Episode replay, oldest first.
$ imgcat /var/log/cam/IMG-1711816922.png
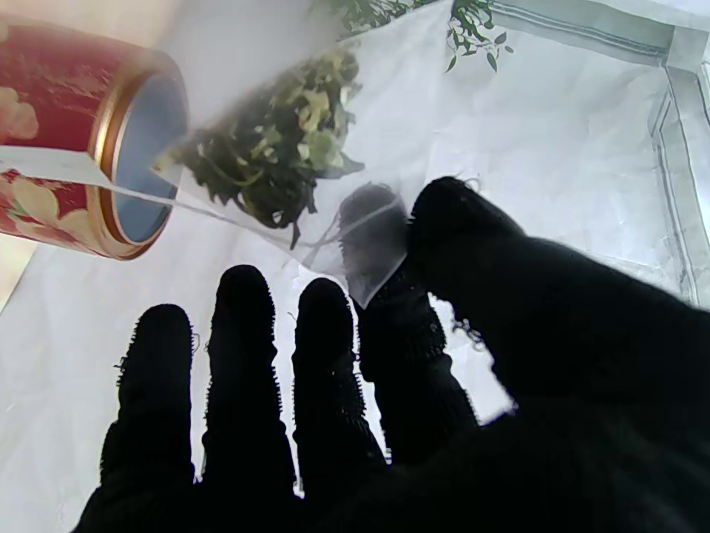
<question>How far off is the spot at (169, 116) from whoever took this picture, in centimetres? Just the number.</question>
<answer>19.5</answer>
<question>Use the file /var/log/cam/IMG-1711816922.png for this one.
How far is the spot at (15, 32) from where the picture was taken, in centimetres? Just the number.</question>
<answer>14.6</answer>
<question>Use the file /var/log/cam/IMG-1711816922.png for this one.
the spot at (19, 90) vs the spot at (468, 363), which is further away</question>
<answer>spot at (468, 363)</answer>
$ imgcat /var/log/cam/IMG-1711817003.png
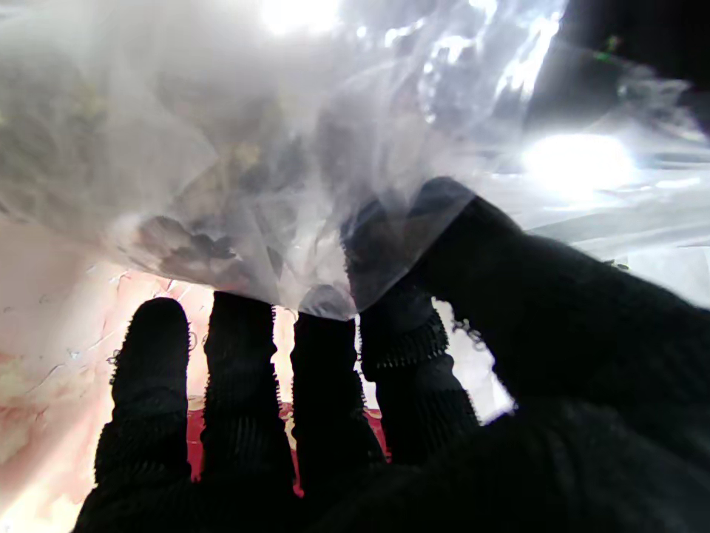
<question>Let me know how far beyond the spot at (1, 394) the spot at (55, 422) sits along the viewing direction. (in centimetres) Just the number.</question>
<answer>2.7</answer>
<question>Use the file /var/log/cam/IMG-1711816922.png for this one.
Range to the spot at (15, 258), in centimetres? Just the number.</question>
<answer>34.4</answer>
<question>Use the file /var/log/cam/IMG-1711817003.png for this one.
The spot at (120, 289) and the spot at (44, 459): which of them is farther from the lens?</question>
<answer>spot at (120, 289)</answer>
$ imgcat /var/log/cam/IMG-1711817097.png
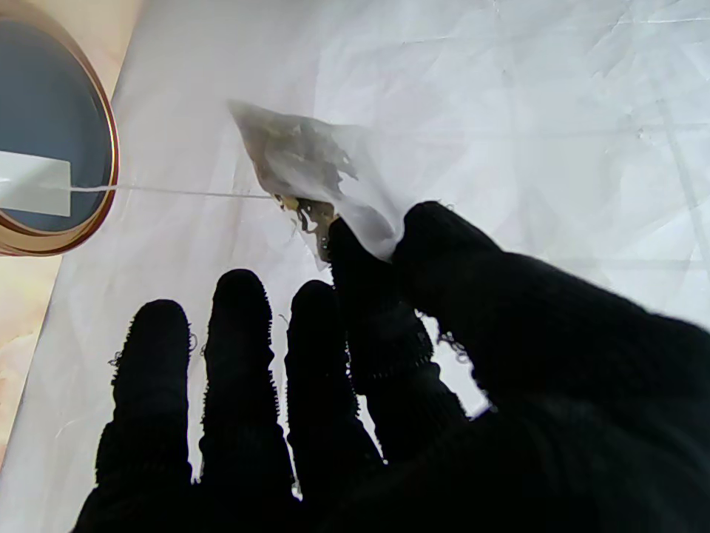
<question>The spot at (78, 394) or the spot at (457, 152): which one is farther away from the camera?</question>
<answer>spot at (457, 152)</answer>
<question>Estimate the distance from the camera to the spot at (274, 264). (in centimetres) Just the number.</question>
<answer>33.5</answer>
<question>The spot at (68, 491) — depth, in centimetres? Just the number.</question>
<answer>29.2</answer>
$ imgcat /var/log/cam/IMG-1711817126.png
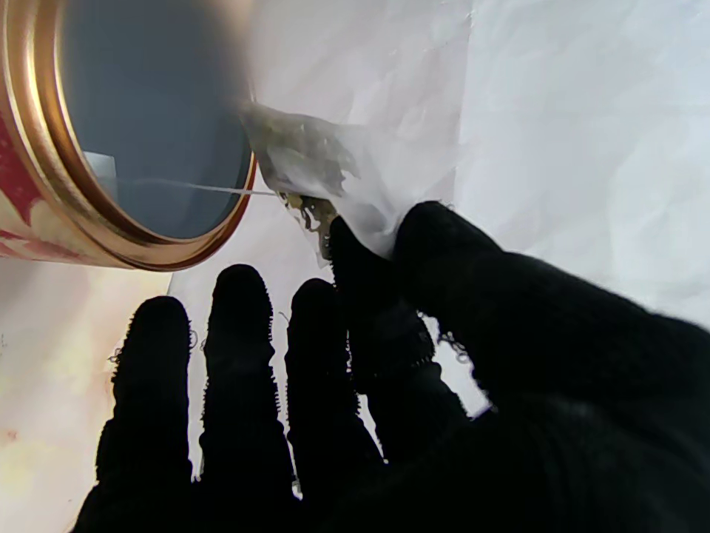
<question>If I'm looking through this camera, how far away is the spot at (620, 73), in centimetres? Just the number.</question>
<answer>32.7</answer>
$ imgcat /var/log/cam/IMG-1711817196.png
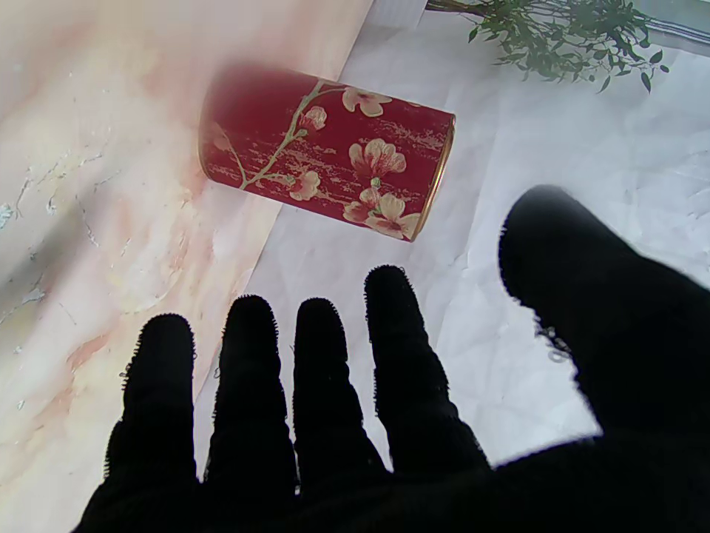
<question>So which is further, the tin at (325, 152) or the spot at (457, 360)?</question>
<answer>spot at (457, 360)</answer>
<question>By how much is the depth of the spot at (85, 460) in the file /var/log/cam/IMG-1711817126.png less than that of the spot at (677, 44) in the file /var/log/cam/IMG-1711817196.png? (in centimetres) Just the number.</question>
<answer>41.0</answer>
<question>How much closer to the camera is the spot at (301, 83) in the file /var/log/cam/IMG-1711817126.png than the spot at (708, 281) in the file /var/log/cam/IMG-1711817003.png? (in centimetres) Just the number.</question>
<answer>21.7</answer>
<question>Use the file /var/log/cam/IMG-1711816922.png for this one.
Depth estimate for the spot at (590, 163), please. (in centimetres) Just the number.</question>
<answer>57.6</answer>
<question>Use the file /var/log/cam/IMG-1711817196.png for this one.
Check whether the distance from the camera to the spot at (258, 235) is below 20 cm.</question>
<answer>nope</answer>
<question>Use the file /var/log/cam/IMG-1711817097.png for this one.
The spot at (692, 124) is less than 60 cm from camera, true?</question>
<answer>yep</answer>
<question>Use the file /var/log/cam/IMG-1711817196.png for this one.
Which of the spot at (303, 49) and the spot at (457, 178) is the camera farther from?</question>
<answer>spot at (457, 178)</answer>
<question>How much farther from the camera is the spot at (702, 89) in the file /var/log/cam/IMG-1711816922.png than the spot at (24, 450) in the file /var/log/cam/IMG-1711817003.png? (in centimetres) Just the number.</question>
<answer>51.5</answer>
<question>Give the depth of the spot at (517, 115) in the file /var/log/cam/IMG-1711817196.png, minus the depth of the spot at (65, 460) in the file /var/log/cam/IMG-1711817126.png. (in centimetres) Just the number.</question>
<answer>37.6</answer>
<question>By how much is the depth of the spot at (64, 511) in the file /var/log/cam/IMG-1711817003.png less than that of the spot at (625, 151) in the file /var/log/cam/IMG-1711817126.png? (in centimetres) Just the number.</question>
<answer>11.3</answer>
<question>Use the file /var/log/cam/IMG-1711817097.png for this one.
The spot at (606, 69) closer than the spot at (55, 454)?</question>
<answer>nope</answer>
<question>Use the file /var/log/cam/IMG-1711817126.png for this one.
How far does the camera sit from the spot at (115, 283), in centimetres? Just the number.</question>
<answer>30.6</answer>
